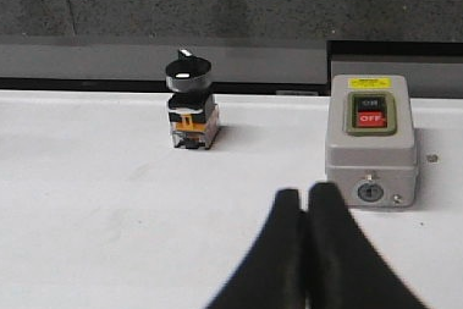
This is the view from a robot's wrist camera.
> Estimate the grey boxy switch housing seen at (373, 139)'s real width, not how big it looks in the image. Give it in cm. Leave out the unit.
5.8
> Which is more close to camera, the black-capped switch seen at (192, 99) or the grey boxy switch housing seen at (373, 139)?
grey boxy switch housing
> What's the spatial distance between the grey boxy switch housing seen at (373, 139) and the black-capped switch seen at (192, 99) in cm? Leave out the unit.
14.4
